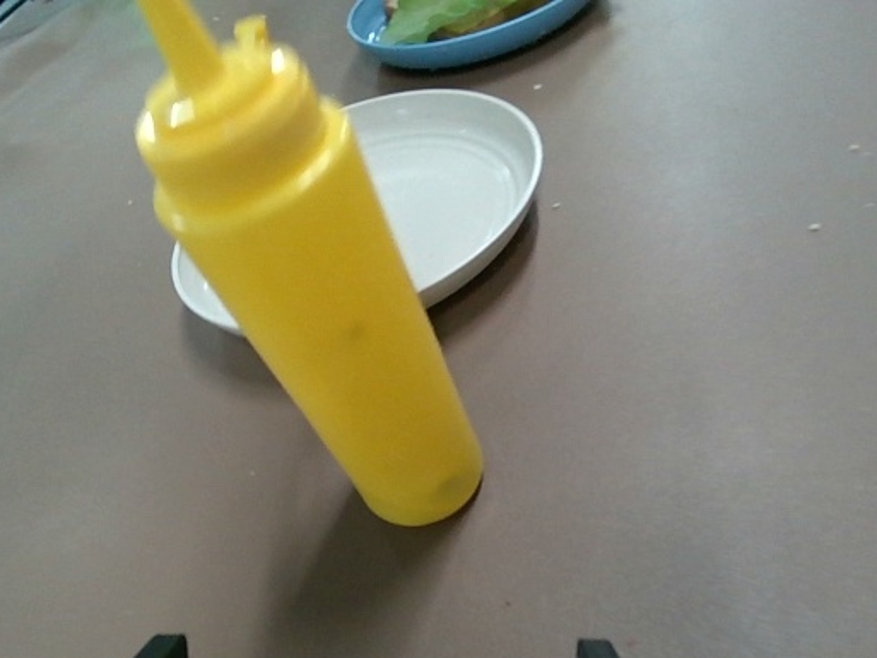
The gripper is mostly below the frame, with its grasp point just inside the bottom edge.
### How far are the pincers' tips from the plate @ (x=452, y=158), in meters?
0.283

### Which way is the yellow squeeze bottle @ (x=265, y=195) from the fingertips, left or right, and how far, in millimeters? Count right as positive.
-23

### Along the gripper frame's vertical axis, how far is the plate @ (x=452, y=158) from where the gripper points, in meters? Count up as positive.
0.176

